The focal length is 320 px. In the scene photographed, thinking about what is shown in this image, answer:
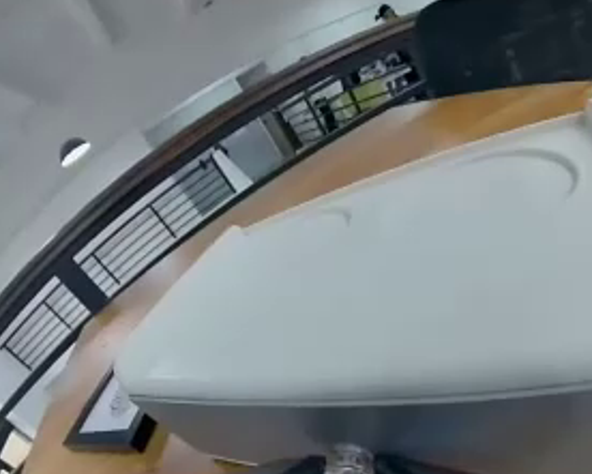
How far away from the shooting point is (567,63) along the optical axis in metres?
0.466

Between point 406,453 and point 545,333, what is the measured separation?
2.45 inches

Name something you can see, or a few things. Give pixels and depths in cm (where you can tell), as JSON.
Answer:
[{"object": "small clear knob", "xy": [348, 472]}, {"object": "drawer", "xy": [526, 434], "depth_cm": 5.3}]

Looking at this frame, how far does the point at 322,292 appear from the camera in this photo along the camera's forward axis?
0.368 feet

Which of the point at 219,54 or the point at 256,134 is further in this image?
the point at 256,134

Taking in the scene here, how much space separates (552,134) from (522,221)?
0.208 ft

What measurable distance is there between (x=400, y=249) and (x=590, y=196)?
0.076 metres

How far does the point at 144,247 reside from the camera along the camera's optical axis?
20.149 ft

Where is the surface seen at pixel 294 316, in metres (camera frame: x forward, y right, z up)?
(0.110, -0.001, -0.027)

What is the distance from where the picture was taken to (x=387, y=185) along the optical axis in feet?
0.541

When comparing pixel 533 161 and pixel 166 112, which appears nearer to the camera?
pixel 533 161

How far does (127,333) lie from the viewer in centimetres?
48.5

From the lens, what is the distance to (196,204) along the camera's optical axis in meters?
6.407

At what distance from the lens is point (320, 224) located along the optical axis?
6.48 inches

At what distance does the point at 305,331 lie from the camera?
99 millimetres

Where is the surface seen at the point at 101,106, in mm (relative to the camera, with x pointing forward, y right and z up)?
(5285, -3319, 2295)

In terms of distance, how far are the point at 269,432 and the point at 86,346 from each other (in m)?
0.655

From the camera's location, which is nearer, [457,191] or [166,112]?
[457,191]
